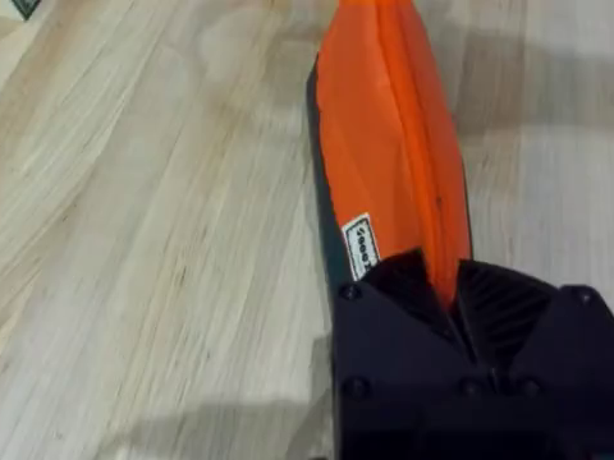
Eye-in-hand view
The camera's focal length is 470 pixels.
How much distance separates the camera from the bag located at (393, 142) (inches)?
Approx. 7.8 in

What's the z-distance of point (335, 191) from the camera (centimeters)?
Approx. 22.9 cm

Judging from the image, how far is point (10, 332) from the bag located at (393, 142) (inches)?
Approx. 9.4 in

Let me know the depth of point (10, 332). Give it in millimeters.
Approx. 271 mm

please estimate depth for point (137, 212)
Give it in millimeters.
Approx. 302 mm

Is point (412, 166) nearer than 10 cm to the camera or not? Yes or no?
No

